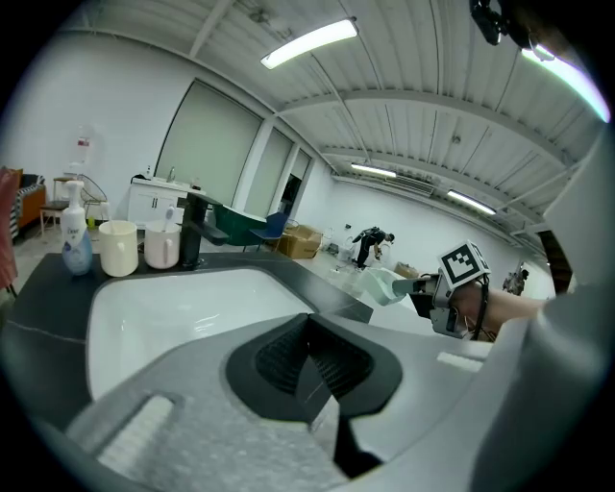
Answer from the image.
The distance between the lens and point (407, 161) is 8.1 feet.
The direct distance between point (209, 288) and point (198, 313) works out to 0.3 feet.
Between point (274, 241) and point (287, 184), the object deeper in the scene is point (287, 184).
The depth of point (209, 288) is 0.9 feet.
